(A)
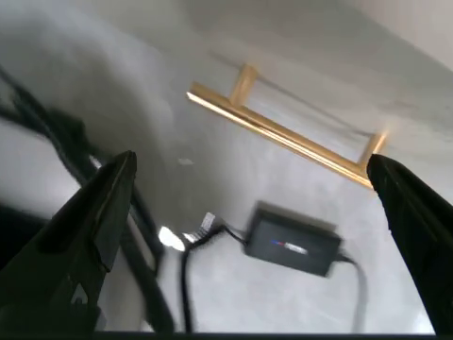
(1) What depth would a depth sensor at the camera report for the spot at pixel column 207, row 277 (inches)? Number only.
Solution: 28.8
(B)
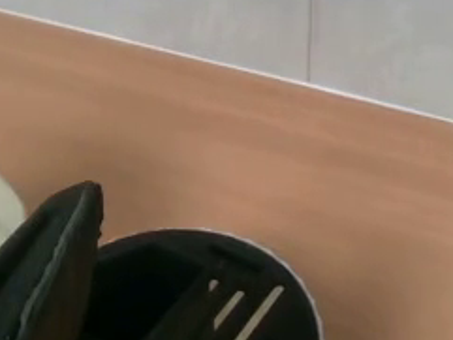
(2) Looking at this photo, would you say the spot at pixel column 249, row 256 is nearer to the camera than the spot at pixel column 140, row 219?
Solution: Yes
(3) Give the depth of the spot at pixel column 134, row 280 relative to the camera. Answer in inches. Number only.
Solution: 12.0
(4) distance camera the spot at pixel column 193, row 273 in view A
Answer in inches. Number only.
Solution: 28.6
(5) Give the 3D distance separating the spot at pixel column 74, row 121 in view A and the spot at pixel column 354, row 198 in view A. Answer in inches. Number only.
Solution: 24.8
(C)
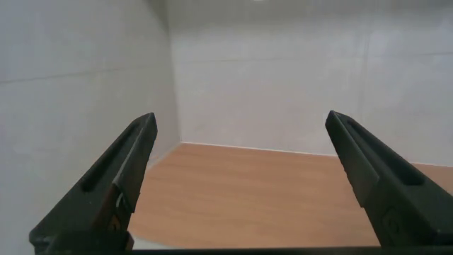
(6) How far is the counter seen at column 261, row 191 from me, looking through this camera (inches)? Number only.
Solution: 29.0
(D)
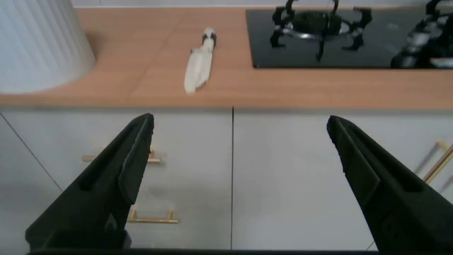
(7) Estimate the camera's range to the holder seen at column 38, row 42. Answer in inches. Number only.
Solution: 12.9
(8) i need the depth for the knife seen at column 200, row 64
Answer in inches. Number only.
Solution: 15.4
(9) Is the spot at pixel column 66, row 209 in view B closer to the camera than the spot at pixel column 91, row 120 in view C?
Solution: Yes
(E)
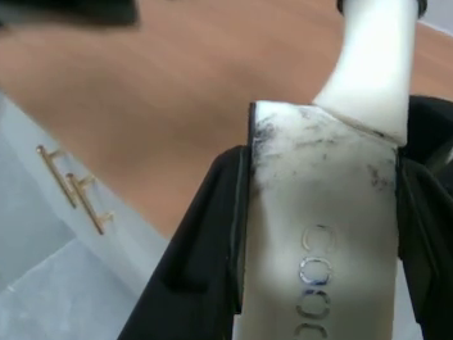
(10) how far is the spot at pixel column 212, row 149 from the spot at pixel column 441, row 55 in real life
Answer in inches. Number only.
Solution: 16.5
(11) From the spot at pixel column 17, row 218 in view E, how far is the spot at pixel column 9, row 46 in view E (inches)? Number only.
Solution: 22.3
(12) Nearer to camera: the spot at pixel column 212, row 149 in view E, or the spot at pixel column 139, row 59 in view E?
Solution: spot at pixel column 212, row 149 in view E
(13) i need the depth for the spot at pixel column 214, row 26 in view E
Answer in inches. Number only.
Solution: 29.6
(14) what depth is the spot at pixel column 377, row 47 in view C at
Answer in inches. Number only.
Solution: 31.2
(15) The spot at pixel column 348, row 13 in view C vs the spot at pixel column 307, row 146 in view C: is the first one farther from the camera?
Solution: No
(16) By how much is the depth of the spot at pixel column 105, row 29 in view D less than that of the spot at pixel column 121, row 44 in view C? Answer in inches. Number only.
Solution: 7.1
